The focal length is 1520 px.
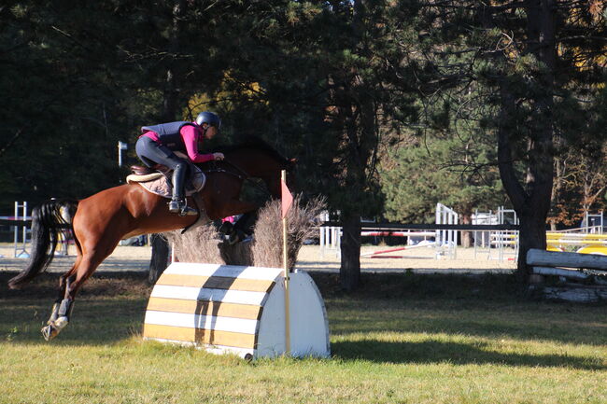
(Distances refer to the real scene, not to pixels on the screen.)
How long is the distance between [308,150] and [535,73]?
6152 mm

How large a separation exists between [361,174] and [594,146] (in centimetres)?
446

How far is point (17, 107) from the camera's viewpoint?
1155 inches

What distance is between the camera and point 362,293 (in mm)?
32000

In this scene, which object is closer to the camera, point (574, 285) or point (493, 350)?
point (493, 350)

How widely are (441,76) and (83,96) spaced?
8.27 meters

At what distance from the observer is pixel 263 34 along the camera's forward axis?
27016 millimetres

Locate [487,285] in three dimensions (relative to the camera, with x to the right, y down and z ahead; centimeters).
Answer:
(386, 175, 3189)

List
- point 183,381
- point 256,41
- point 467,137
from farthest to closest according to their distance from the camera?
point 467,137 → point 256,41 → point 183,381

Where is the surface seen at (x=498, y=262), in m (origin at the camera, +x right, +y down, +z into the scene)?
(6.49, 2.02, 50.56)

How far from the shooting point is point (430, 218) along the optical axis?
255 ft

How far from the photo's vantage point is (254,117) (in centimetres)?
2989

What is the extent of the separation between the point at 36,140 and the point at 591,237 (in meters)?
27.9

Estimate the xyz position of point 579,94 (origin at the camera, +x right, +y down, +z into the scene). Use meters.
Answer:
(5.35, -2.08, 29.41)

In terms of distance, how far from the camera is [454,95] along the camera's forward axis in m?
30.3

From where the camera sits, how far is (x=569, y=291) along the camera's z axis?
29.5 m

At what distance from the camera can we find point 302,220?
1867 centimetres

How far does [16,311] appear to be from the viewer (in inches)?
982

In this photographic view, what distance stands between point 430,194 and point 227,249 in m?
58.6

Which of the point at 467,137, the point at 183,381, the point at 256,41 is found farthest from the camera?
the point at 467,137

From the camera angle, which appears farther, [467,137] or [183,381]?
[467,137]

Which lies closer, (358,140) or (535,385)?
(535,385)

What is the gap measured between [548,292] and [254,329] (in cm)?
1632
